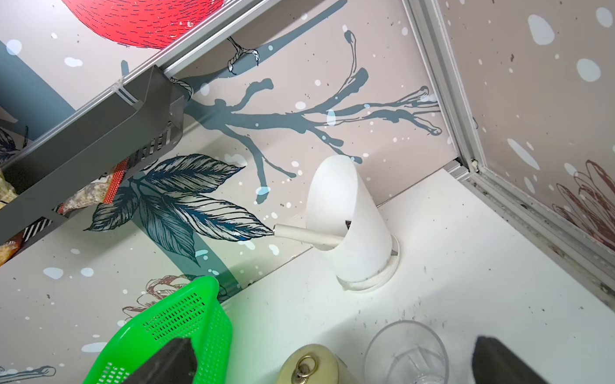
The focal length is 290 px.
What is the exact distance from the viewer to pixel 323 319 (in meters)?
0.48

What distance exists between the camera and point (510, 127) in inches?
16.99

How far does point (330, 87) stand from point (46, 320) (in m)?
0.78

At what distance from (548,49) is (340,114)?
349 mm

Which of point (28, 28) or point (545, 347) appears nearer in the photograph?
point (545, 347)

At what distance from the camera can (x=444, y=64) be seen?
0.50 meters

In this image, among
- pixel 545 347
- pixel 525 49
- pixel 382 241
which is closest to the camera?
pixel 545 347

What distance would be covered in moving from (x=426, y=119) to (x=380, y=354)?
45.4cm

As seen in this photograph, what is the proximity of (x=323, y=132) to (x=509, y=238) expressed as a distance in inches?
14.39

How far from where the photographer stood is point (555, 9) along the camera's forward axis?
255 mm

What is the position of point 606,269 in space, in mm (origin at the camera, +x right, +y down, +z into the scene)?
(368, 89, 334)

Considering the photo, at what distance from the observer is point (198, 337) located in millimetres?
453

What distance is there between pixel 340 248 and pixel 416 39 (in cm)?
39.7

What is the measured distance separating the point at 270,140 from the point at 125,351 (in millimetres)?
471

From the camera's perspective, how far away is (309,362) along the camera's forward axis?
323mm

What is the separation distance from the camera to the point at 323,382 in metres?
0.30

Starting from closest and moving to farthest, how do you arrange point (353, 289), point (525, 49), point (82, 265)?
point (525, 49) → point (353, 289) → point (82, 265)

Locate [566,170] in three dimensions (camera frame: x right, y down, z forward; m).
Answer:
(0.342, -0.026, 0.361)

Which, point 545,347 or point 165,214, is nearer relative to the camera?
point 545,347

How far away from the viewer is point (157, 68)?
17.57 inches

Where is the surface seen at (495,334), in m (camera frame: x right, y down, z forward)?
(0.215, 0.151, 0.323)

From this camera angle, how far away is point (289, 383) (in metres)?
0.32

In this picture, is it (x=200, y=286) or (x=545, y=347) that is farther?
(x=200, y=286)
